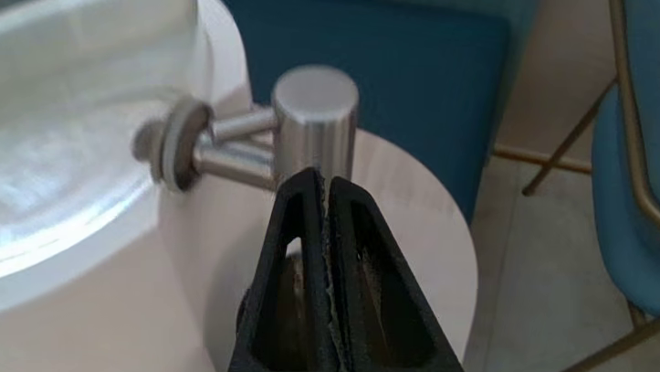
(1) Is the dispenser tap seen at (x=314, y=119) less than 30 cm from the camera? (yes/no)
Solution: yes
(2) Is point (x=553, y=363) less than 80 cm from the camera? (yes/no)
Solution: no
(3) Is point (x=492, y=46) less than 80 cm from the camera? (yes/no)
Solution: no
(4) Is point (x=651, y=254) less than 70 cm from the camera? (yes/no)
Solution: no
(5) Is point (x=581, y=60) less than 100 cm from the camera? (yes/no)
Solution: no
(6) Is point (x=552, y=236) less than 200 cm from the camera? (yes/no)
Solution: yes
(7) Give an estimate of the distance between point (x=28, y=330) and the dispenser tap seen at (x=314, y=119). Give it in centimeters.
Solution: roughly 11.1 cm
